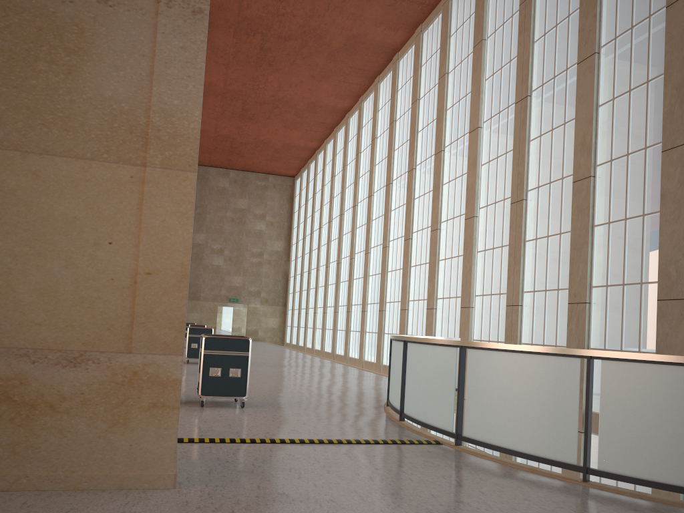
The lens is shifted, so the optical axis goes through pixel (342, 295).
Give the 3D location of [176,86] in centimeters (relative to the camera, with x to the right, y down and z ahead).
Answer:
(-186, -235, 667)

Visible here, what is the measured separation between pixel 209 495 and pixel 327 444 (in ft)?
10.9

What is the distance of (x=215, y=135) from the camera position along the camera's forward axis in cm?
4970

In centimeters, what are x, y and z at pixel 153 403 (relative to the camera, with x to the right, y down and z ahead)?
(-206, 118, 647)

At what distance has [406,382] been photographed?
12033mm

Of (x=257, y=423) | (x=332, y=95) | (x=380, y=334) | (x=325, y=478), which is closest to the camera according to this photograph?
(x=325, y=478)

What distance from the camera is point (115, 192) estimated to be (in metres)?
6.48

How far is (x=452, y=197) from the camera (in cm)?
2507

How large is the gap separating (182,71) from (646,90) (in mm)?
12632

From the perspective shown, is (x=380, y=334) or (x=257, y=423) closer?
(x=257, y=423)

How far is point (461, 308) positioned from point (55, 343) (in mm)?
18616

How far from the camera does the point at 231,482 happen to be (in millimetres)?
6859

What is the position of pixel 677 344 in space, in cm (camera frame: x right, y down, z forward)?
(743, 109, 1308)

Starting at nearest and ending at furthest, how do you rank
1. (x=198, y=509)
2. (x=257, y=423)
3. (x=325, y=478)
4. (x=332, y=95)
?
1. (x=198, y=509)
2. (x=325, y=478)
3. (x=257, y=423)
4. (x=332, y=95)

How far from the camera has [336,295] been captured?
138 feet

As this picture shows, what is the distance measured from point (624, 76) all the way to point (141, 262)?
14242mm

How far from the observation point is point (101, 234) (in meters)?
6.42

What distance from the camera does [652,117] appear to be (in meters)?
14.5

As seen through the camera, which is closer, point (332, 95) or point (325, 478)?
point (325, 478)

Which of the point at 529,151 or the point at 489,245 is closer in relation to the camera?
the point at 529,151

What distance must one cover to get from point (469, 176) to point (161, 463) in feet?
63.6

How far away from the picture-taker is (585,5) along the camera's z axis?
56.0ft

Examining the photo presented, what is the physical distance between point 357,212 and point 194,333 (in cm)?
1740
